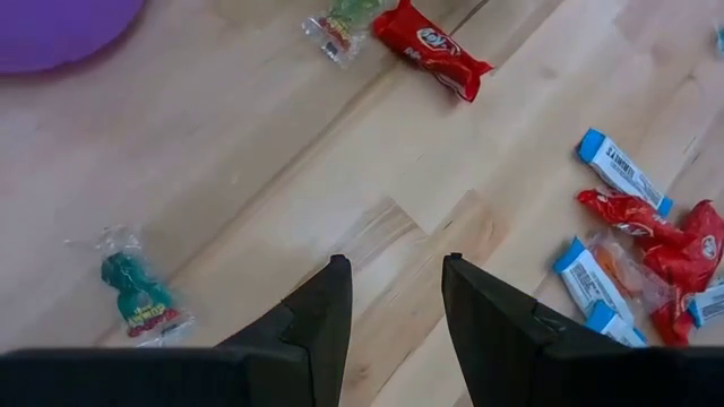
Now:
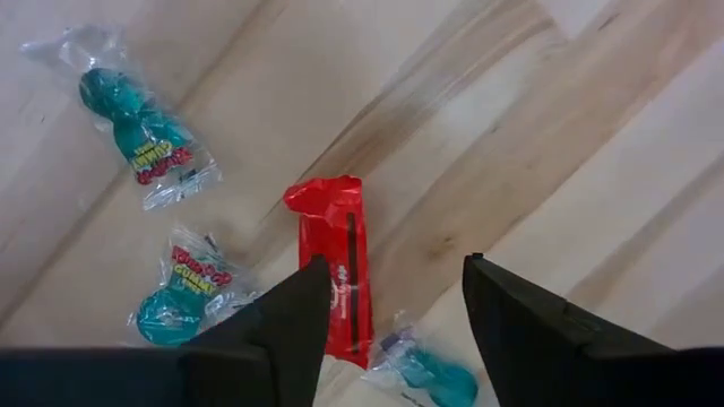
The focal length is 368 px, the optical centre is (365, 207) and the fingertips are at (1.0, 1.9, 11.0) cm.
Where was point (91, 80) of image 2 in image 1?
[111, 261]
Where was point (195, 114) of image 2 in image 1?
[184, 283]
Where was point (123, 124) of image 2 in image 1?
[128, 292]
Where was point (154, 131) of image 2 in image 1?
[152, 296]
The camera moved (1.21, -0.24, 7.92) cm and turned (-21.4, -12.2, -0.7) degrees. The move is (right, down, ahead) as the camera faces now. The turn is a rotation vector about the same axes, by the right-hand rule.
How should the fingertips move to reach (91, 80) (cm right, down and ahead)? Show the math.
Match in image 1: (111, 261)
Lens distortion: small
Without the rotation = (111, 261) rotated by (21.4, 12.2, 0.7) degrees = (211, 120)
Parallax in x = 211 − 91 = 120 px
Pixels from centre = 211 − 365 = -154 px
Depth = (focal length × move right − pixels from centre × move ahead) / parallax = (368 × 1.21 − (-154) × 7.92) / 120 = (445.28 − (-1219.68)) / 120 = 1664.96 / 120 = 13.9 cm
Right of the camera = (x − centre x) × depth / focal length = (91 − 365) × 13.9 / 368 = -10.3 cm
Down from the camera = (y − centre y) × depth / focal length = (80 − 207) × 13.9 / 368 = -4.8 cm
Offset = (right, down, depth) − fingertips = (-10.3, -4.8, 13.9) − (1.0, 1.9, 11.0) = (-11.3, -6.7, 2.9) cm
Is that point where the fingertips would close? no
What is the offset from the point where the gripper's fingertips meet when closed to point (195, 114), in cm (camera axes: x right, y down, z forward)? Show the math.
Match in image 1: (184, 283)
Lens distortion: small
Without the rotation = (184, 283) rotated by (21.4, 12.2, 0.7) degrees = (275, 141)
Parallax in x = 275 − 195 = 80 px
Pixels from centre = 275 − 365 = -90 px
Depth = (focal length × move right − pixels from centre × move ahead) / parallax = (368 × 1.21 − (-90) × 7.92) / 80 = (445.28 − (-712.8)) / 80 = 1158.08 / 80 = 14.5 cm
Right of the camera = (x − centre x) × depth / focal length = (195 − 365) × 14.5 / 368 = -6.7 cm
Down from the camera = (y − centre y) × depth / focal length = (114 − 207) × 14.5 / 368 = -3.7 cm
Offset = (right, down, depth) − fingertips = (-6.7, -3.7, 14.5) − (1.0, 1.9, 11.0) = (-7.7, -5.6, 3.5) cm
Is that point where the fingertips would close? no
